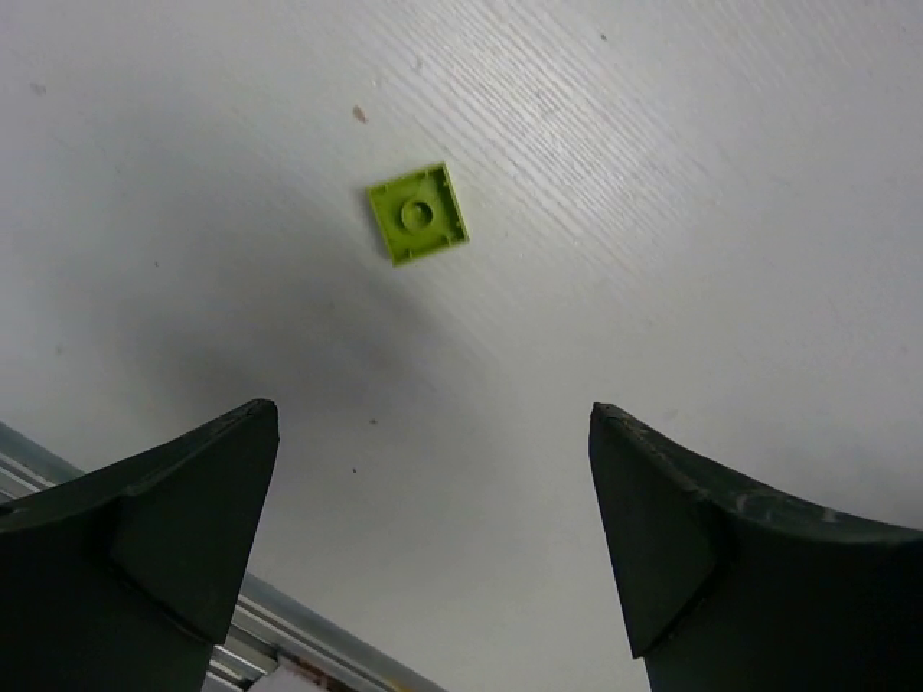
the green lego - width (cm):
3.2
